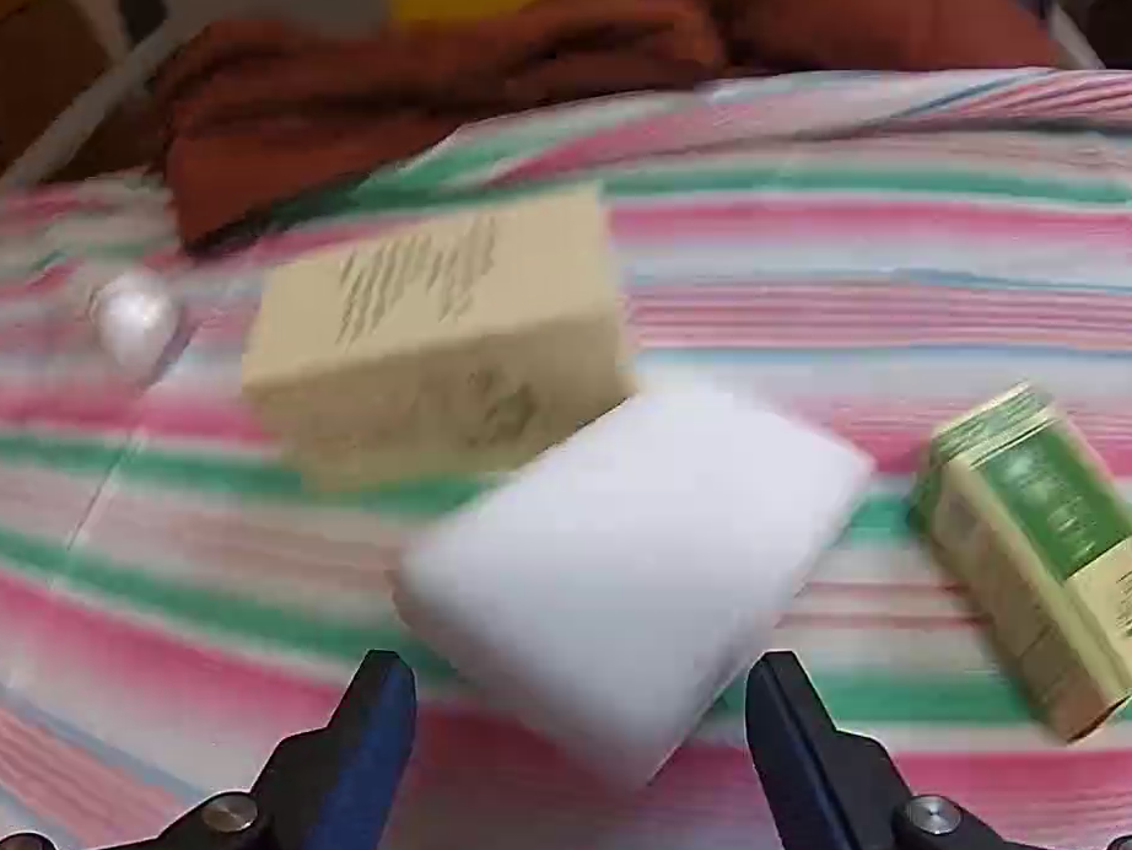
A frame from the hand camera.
If the right half of the photo were blacked out, could you still see the small green carton at <1051, 554>?
(A) yes
(B) no
B
Starting from the middle of the photo, should the arm slide right or left to touch the small green carton at <1051, 554>?
(A) left
(B) right
B
